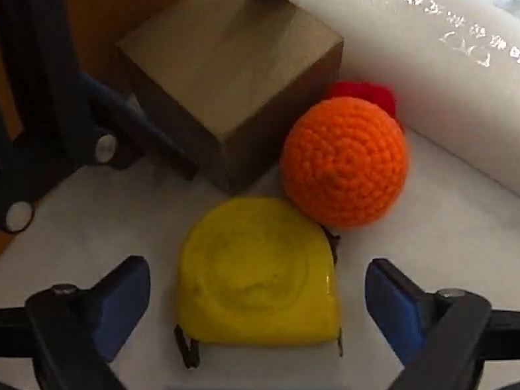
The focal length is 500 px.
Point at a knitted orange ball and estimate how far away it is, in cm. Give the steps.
Location: (344, 157)
Endpoints: (306, 111), (396, 201)
Span in pixels = sqrt((396 - 306)**2 + (201 - 111)**2) = 127 px
Physical span ~ 3.5 cm
Depth = focal length * physical span / span in pixels = 500 * 3.5 / 127 = 13.8 cm
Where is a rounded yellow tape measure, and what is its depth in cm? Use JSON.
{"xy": [258, 276], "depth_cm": 12.9}
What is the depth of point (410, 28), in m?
0.159
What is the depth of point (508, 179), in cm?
15.6
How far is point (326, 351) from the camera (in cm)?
14.4
